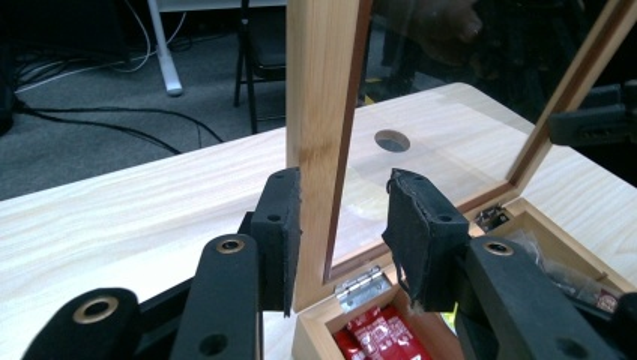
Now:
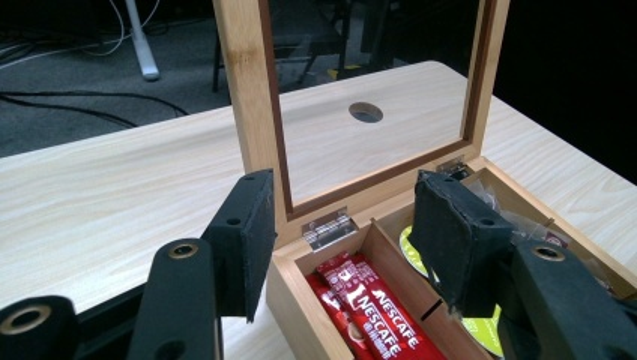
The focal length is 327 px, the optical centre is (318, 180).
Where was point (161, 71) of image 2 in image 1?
[184, 86]
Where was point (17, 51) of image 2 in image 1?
[51, 69]
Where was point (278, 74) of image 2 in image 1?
hidden
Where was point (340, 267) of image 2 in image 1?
[371, 325]
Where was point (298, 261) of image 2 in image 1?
[328, 324]
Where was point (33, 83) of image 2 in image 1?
[65, 99]
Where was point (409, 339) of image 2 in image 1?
out of view
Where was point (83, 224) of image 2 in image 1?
[107, 264]
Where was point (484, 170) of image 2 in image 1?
[524, 213]
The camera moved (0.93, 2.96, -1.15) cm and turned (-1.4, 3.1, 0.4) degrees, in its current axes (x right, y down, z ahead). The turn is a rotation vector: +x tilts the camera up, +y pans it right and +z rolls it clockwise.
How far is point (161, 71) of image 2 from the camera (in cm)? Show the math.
Match in image 1: (184, 86)
Lens distortion: small
Without the rotation = (184, 86) rotated by (1.4, -3.1, -0.4) degrees = (161, 76)
Parallax in y = 76 - 71 = 5 px, too small to triangulate
Depth by eye: about 159.4 cm
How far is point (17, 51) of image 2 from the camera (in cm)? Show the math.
Match in image 1: (51, 69)
Lens distortion: small
Without the rotation = (51, 69) rotated by (1.4, -3.1, -0.4) degrees = (17, 56)
Parallax in y = 56 - 51 = 5 px, too small to triangulate
Depth by eye: about 153.3 cm
